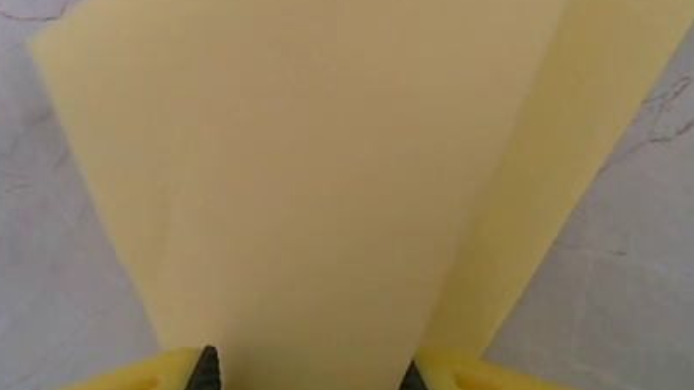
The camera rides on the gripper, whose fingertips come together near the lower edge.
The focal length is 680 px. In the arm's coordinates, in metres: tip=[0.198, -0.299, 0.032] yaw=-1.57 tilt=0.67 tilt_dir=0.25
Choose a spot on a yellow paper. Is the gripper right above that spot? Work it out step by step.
Yellow paper: pixel (287, 99)
Spot straight below the gripper: (323, 366)
Error right in the image ~ -0.006 m
Error up in the image ~ 0.044 m
Image right, in the arm's axes = (cos(yaw), sin(yaw)) = (cos(-1.57), sin(-1.57)) = (0.001, -1.000)
Image up, in the arm's axes = (-sin(yaw), cos(yaw)) = (1.000, 0.001)
Move = error right * image right + error up * image up = -0.006 * (0.001, -1.000) + 0.044 * (1.000, 0.001) = (0.044, 0.006) m
Target = tip + move = (0.198, -0.299) + (0.044, 0.006) = (0.242, -0.293) m
Distance to move = sqrt(0.044**2 + 0.006**2) = 0.044 m
Lined up (within 0.02 m)? 0.044 >= 0.02, so no
